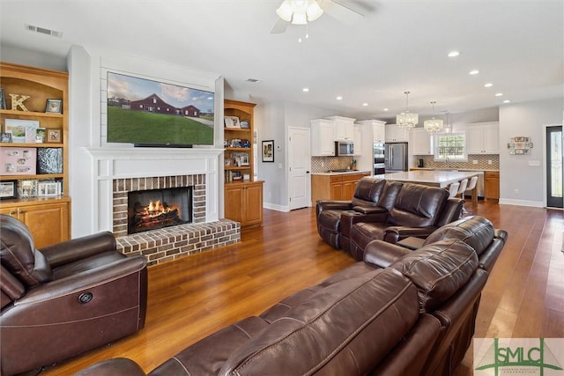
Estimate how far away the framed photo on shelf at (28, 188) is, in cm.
364.1
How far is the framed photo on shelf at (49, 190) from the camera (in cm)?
371.3
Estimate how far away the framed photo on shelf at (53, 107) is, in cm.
375.0
